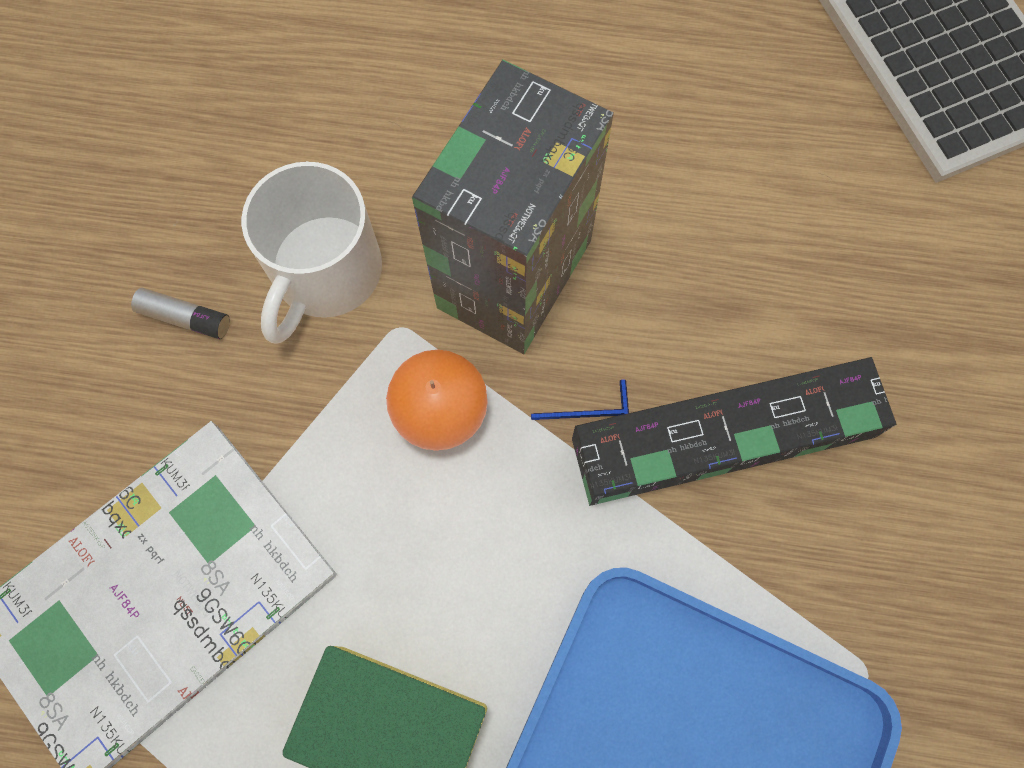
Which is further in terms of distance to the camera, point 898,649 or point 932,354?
point 932,354

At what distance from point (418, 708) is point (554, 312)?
0.279 metres

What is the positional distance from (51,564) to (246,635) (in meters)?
0.135

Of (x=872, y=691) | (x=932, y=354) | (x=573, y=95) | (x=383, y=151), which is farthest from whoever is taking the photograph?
(x=383, y=151)

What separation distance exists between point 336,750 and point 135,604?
0.530 ft

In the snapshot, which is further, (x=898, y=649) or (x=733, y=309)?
(x=733, y=309)

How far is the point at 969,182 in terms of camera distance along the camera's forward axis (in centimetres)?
68.0

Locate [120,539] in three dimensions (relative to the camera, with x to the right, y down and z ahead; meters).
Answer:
(-0.251, 0.100, 0.592)

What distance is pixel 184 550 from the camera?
1.935 ft

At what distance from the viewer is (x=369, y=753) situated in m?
0.530

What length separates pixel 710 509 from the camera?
2.005 feet

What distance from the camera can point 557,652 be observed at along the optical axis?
22.62 inches

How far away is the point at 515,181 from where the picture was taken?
49.7 cm

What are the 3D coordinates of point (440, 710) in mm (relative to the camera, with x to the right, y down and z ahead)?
(-42, 190, 537)

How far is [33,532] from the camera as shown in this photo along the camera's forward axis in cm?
60.9

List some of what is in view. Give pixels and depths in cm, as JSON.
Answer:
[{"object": "battery", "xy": [180, 313], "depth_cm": 63.4}, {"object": "sponge", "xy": [380, 718], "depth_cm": 53.6}]

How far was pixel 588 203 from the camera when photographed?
1.900 feet

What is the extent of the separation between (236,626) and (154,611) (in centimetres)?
5.3
